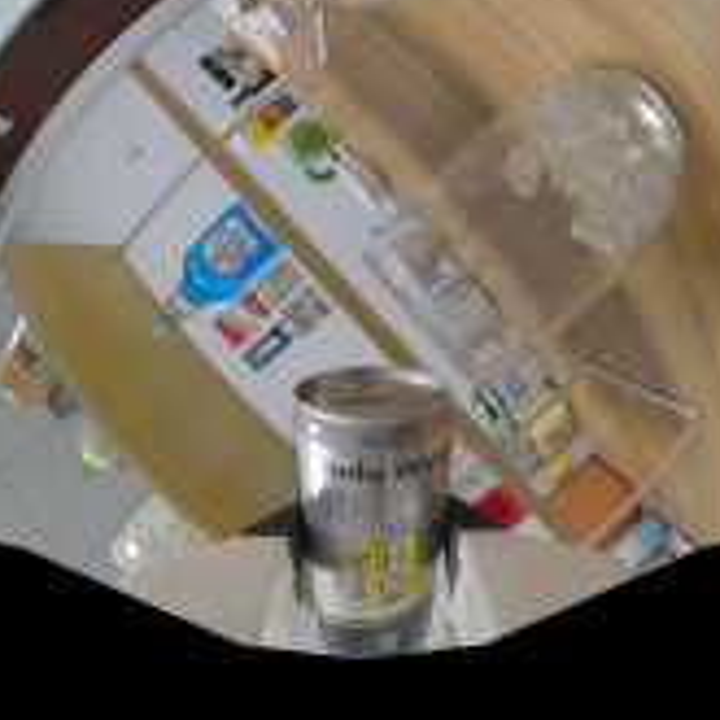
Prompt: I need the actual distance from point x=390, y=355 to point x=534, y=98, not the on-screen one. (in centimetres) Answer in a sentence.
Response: The straight-line distance between point x=390, y=355 and point x=534, y=98 is 13.5 centimetres.

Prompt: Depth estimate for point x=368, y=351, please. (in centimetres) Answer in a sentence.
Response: The range from the camera to point x=368, y=351 is 207.7 centimetres.

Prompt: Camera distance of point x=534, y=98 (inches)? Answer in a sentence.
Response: Point x=534, y=98 is at a depth of 3.7 inches.

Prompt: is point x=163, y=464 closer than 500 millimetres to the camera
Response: Yes

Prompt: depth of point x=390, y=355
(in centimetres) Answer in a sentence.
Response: The estimated depth of point x=390, y=355 from the camera is 19.2 centimetres.

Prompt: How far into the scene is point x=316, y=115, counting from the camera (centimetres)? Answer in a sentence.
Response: The camera is separated from point x=316, y=115 by 53.7 centimetres.

